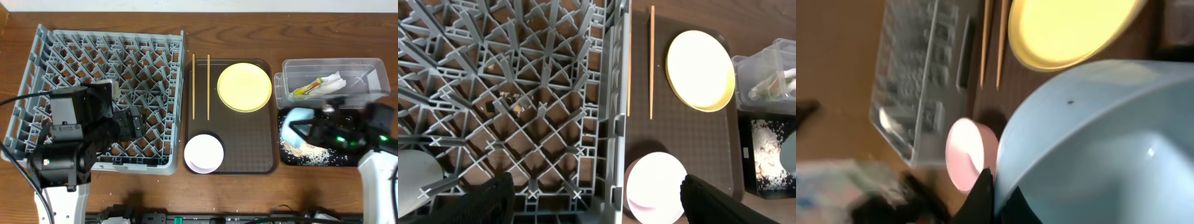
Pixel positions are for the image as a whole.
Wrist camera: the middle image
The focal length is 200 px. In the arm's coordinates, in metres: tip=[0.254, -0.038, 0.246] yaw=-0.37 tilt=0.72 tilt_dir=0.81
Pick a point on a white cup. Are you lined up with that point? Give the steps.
White cup: at (413, 180)
Going straight down, the gripper lands at: (548, 161)
Error right in the image ≈ -0.148 m
Error up in the image ≈ -0.018 m
Image right, in the arm's axes = (cos(yaw), sin(yaw)) = (cos(-0.37), sin(-0.37)) = (0.932, -0.362)
Image up, in the arm's axes = (-sin(yaw), cos(yaw)) = (0.362, 0.932)
Move = error right × image right + error up × image up = -0.148 × (0.932, -0.362) + (-0.018) × (0.362, 0.932) = (-0.144, 0.037) m
Goal = tip + move = (0.254, -0.038) + (-0.144, 0.037) = (0.110, -0.001) m
Distance to move = √((-0.144)² + 0.037²) = 0.149 m
Lined up (within 0.02 m)? 0.149 ≥ 0.02, so no
